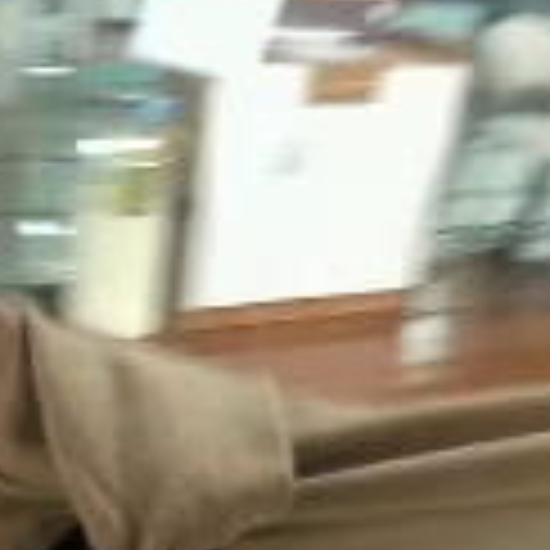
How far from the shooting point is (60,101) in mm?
1635

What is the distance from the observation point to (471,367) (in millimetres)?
1645

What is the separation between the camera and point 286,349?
1.60m

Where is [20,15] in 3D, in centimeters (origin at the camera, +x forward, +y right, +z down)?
(157.4, -36.7, -37.4)

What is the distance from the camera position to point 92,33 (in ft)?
5.08

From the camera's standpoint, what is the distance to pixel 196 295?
5.462 feet

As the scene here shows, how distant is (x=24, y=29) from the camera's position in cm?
158.1

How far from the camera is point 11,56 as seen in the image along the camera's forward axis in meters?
1.60

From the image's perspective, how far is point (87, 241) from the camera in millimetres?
1582

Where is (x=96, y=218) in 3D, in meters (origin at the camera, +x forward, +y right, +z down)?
(1.573, -0.258, -0.083)

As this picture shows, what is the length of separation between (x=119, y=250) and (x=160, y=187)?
11.0cm

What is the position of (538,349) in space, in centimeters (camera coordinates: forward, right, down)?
(174.5, 40.9, 11.8)

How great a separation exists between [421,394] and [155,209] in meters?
0.47

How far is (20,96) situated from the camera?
163.0cm
